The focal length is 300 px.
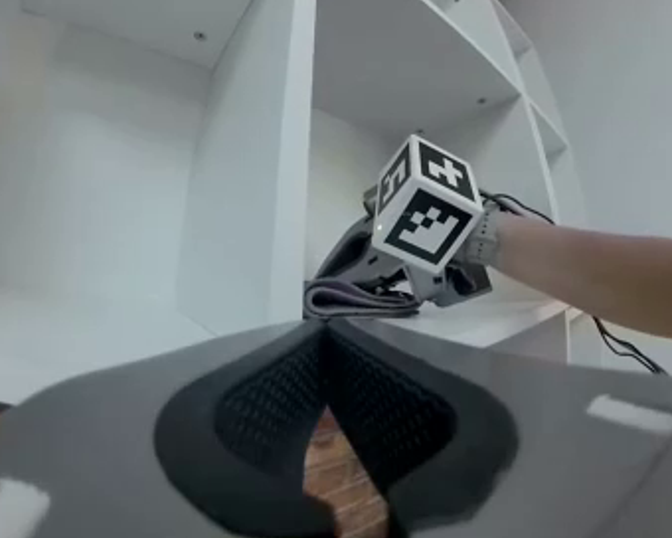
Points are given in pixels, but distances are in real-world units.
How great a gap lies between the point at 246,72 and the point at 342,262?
223 mm

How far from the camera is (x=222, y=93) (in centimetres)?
23.8

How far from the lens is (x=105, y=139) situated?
25.8cm

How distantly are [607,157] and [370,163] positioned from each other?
0.842m

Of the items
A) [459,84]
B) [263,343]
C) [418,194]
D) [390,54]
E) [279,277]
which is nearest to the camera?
[263,343]

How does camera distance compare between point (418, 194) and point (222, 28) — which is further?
point (222, 28)

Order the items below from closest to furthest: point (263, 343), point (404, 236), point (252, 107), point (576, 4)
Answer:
point (263, 343)
point (252, 107)
point (404, 236)
point (576, 4)

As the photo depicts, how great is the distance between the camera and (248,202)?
14.7cm

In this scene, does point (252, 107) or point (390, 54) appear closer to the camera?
point (252, 107)

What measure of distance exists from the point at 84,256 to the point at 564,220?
83.3 centimetres

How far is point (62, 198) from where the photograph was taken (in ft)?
0.787

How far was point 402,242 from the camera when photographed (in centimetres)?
22.7

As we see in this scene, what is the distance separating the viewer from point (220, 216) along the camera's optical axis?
18.3 cm

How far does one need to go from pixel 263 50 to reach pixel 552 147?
678mm

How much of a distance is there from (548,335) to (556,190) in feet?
1.291

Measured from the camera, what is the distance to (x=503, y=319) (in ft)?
0.810

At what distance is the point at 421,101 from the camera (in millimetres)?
402

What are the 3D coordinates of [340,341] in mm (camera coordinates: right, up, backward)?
(2, -25, -106)

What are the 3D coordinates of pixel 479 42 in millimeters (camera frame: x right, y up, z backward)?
(278, 401, -414)

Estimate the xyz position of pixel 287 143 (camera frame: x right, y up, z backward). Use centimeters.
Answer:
(-2.1, 5.3, -11.9)

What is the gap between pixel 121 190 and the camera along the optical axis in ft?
0.906

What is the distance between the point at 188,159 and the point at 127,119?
8.8 centimetres

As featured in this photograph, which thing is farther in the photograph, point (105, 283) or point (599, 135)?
point (599, 135)
